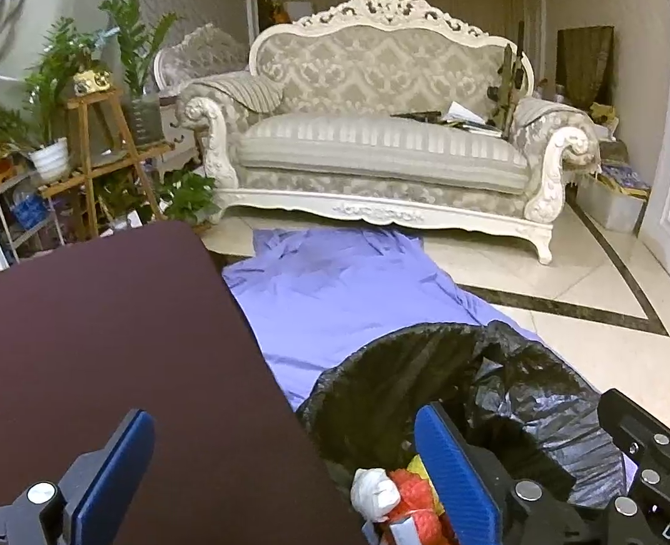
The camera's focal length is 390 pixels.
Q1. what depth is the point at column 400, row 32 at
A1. It's about 1844mm away.

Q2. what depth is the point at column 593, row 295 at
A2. It's about 1400mm away.

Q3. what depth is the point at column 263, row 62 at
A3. It's about 2032mm away.

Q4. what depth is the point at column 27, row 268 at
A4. It's about 312mm away.

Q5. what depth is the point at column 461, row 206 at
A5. It's about 1551mm away.

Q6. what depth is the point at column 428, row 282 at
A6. It's about 1393mm away.

